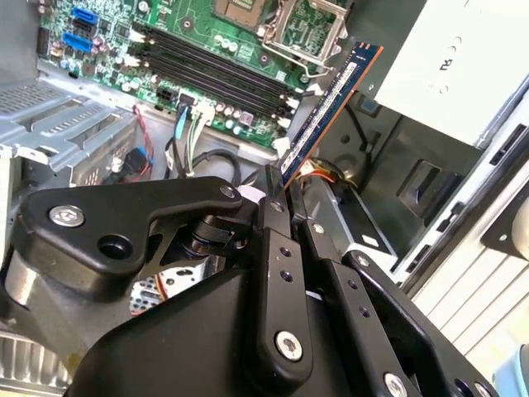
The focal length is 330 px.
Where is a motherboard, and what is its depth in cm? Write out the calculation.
Position in the image: (162, 51)
Endpoints: (69, 73), (325, 73)
Span in the image = 325 - 69 = 256 px
Physical span ~ 24.6 cm
Depth = focal length * physical span / span in the image = 330 * 24.6 / 256 = 31.7 cm
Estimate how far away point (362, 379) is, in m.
0.064
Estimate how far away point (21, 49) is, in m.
0.281
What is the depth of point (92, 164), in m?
0.250
